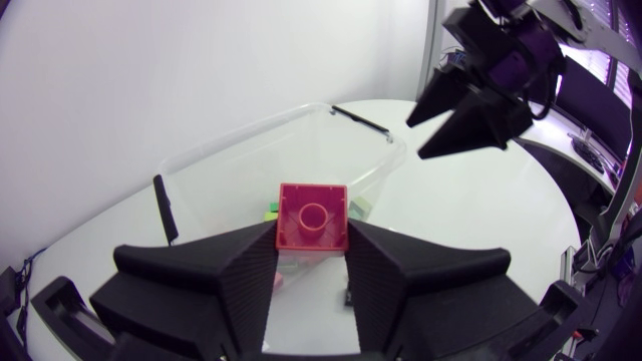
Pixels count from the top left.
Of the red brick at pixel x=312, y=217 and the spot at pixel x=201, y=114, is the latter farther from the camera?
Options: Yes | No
Yes

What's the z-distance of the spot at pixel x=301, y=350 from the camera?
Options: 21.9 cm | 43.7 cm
21.9 cm

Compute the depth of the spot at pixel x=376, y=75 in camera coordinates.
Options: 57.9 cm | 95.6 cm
95.6 cm

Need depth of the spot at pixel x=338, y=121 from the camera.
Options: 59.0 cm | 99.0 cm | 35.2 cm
35.2 cm

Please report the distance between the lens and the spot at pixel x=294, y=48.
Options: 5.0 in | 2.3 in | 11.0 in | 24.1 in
24.1 in

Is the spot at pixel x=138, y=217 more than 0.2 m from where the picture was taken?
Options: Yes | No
Yes

